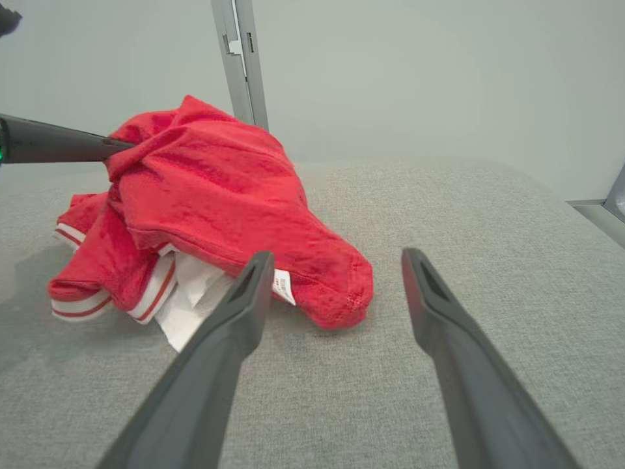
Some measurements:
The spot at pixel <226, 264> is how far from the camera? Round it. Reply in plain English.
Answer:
In this image, the depth of the spot at pixel <226, 264> is roughly 19 centimetres.
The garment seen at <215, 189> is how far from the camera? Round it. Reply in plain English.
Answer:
In this image, the depth of the garment seen at <215, 189> is roughly 20 centimetres.
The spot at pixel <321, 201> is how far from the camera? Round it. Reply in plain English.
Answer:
In this image, the depth of the spot at pixel <321, 201> is roughly 33 centimetres.
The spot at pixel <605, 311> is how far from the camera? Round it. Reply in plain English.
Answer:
In this image, the depth of the spot at pixel <605, 311> is roughly 21 centimetres.
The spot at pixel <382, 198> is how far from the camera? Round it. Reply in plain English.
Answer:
In this image, the depth of the spot at pixel <382, 198> is roughly 34 centimetres.
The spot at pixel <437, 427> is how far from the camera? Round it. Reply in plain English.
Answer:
In this image, the depth of the spot at pixel <437, 427> is roughly 16 centimetres.
